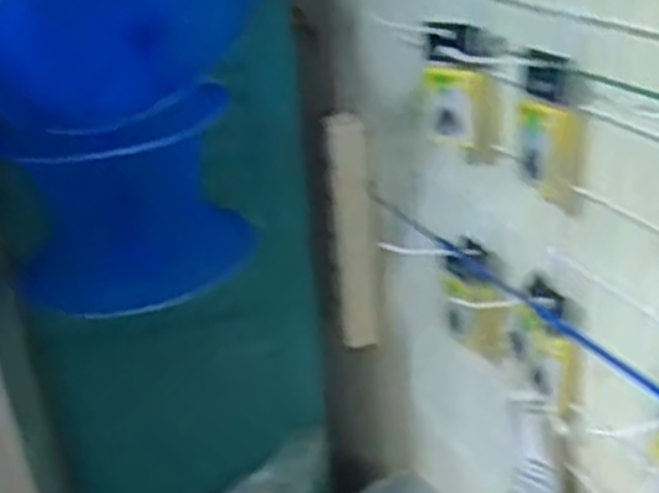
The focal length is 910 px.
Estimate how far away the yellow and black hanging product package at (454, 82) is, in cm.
71.4
